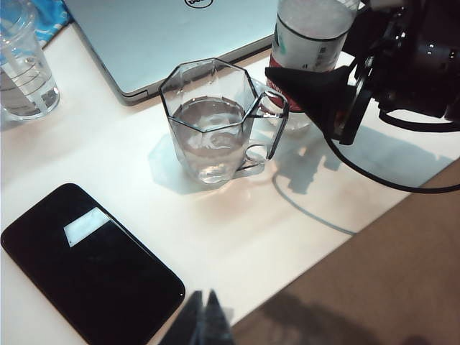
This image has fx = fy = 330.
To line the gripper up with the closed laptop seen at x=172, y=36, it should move 8 centimeters to the left and 3 centimeters up.
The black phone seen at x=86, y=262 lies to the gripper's left.
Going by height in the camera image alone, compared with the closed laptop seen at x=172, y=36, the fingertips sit lower.
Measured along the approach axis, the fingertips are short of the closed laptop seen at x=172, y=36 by 39 centimeters.
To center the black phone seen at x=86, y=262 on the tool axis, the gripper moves 12 centimeters to the left and 13 centimeters down.
